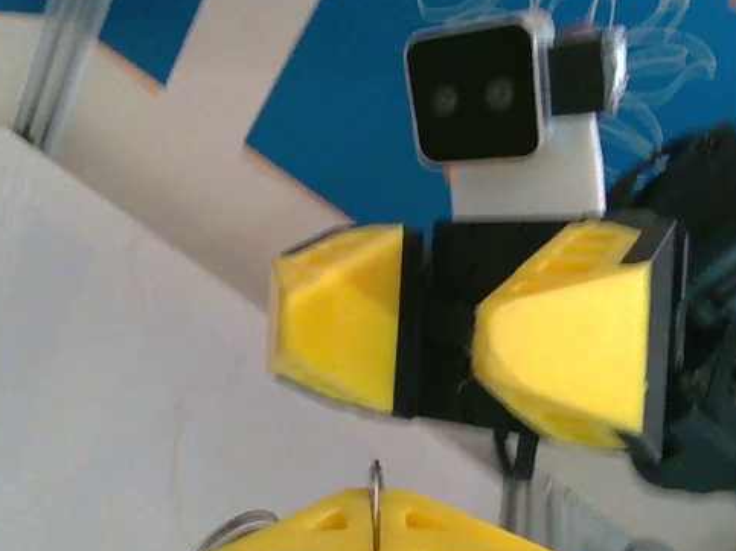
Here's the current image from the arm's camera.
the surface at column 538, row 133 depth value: 184 millimetres
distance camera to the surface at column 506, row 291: 118 millimetres
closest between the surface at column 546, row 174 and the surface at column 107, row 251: the surface at column 546, row 174
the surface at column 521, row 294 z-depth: 114 millimetres
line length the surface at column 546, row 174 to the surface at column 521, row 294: 91 millimetres
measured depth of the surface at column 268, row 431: 543 millimetres
